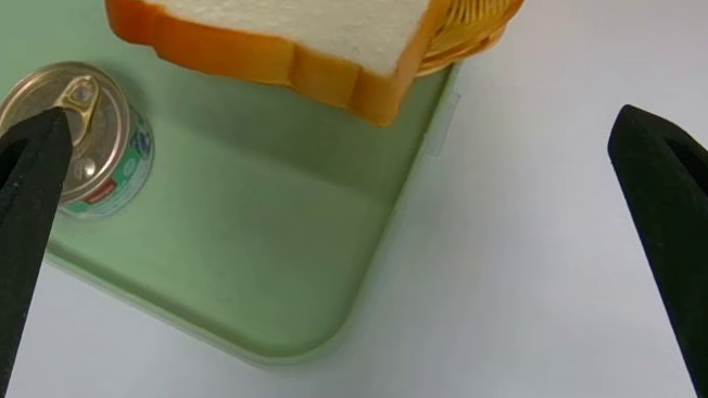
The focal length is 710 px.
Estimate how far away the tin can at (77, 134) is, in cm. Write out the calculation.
Real size ≈ 7.2 cm
Opposite edges: (22, 79), (135, 192)
Size in pixels = √((135 − 22)² + (192 − 79)²) = 160 px
Distance = focal length × real size / size in pixels = 710 × 7.2 / 160 = 31.9 cm
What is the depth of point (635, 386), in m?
0.263
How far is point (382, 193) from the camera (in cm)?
30.4
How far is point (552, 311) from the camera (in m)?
0.277
